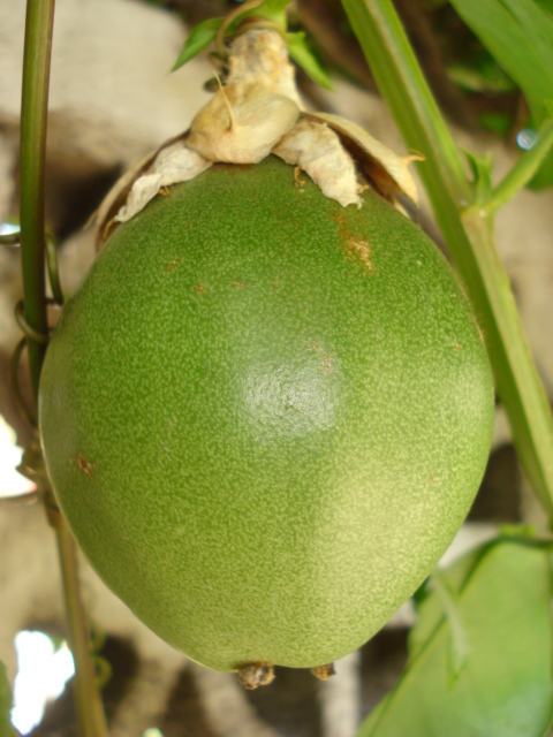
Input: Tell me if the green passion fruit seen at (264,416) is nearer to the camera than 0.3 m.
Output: yep
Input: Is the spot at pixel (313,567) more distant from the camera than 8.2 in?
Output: nope
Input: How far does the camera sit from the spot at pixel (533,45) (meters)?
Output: about 0.163 m
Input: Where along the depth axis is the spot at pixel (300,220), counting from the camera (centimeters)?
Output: about 13.5 cm
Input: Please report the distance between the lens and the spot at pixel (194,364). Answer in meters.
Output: about 0.126 m
